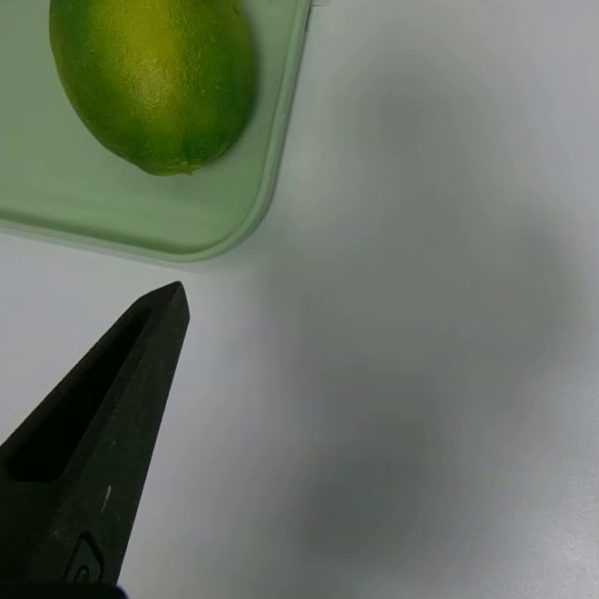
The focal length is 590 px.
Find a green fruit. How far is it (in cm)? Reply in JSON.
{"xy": [154, 55], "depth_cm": 18.0}
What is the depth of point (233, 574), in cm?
23.6
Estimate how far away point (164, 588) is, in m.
0.243
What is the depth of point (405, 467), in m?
0.220
